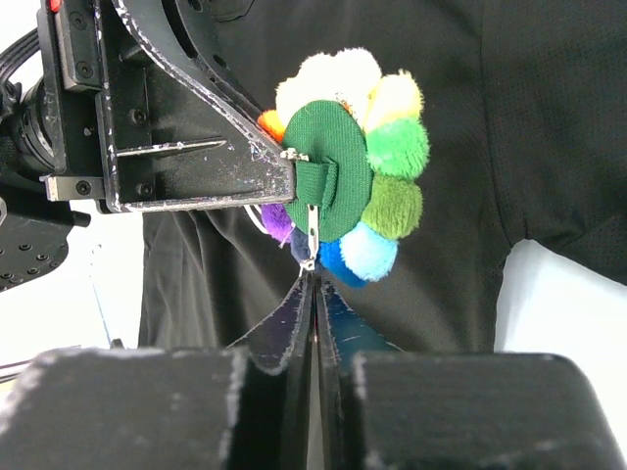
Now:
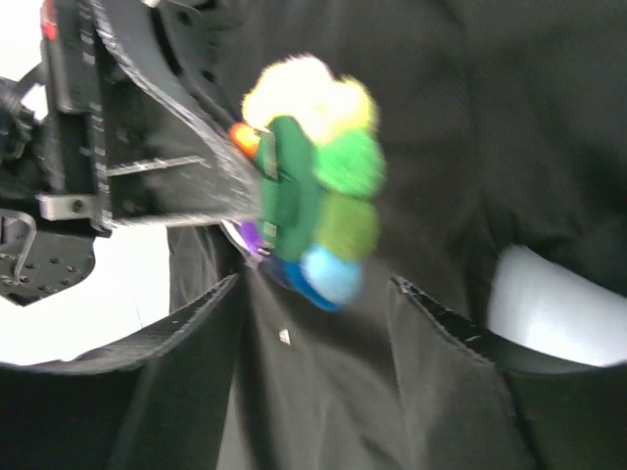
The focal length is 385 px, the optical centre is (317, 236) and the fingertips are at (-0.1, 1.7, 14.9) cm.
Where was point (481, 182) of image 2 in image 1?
[494, 180]
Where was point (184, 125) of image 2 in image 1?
[207, 107]
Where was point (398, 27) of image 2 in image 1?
[413, 35]
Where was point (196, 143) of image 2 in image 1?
[220, 125]
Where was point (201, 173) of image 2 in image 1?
[223, 156]
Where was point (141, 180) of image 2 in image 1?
[151, 162]
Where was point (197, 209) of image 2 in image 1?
[216, 191]
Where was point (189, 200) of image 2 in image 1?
[207, 183]
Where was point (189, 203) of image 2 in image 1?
[207, 185]
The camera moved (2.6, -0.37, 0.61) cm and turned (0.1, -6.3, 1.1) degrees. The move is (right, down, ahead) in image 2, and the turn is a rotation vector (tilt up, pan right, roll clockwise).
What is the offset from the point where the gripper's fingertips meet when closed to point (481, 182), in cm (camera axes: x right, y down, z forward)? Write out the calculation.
In image 1: (494, 180)
Lens distortion: small
Corrected for the turn = (494, 180) rotated by (-0.1, 6.3, -1.1) degrees = (547, 173)
Disparity in x = 547 - 481 = 66 px
Pixels from centre = 547 - 317 = 230 px
Depth = (focal length * move right - pixels from centre * move ahead) / disparity = (385 * 2.6 - 230 * 0.61) / 66 = (1001 - 140.3) / 66 = 860.7 / 66 = 13.0 cm
Right of the camera = (x - centre x) * depth / focal length = (481 - 317) * 13.0 / 385 = 5.5 cm
Down from the camera = (y - centre y) * depth / focal length = (182 - 236) * 13.0 / 385 = -1.8 cm
Offset = (right, down, depth) - fingertips = (5.5, -1.8, 13.0) - (-0.1, 1.7, 14.9) = (5.6, -3.5, -1.9) cm
Between the fingers? no
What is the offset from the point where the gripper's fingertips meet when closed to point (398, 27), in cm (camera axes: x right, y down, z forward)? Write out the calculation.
In image 1: (413, 35)
Lens distortion: small
Corrected for the turn = (413, 35) rotated by (-0.1, 6.3, -1.1) degrees = (455, 27)
Disparity in x = 455 - 398 = 57 px
Pixels from centre = 455 - 317 = 138 px
Depth = (focal length * move right - pixels from centre * move ahead) / disparity = (385 * 2.6 - 138 * 0.61) / 57 = (1001 - 84.18) / 57 = 916.82 / 57 = 16.1 cm
Right of the camera ≈ 3.4 cm
Down from the camera ≈ -8.9 cm
Offset = (right, down, depth) - fingertips = (3.4, -8.9, 16.1) - (-0.1, 1.7, 14.9) = (3.5, -10.6, 1.2) cm
Between the fingers? no
